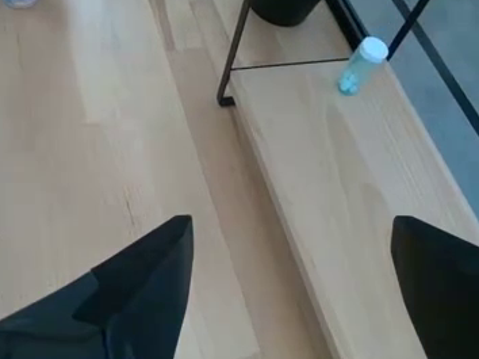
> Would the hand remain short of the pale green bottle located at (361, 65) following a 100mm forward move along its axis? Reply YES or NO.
YES.
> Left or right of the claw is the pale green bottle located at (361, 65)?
Right.
